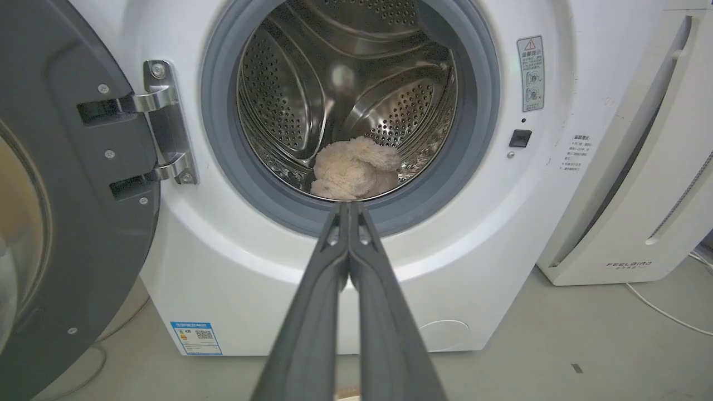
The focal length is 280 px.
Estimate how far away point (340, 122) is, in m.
0.72
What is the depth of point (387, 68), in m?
0.66
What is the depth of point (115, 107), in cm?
25.0
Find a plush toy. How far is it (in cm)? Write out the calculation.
Pixel: (353, 169)
Opposite edges: (313, 168), (398, 168)
Size in the image = 398 - 313 = 85 px
Physical size ≈ 15.4 cm
Distance = focal length · physical size / size in the image = 280 · 15.4 / 85 = 50.7 cm
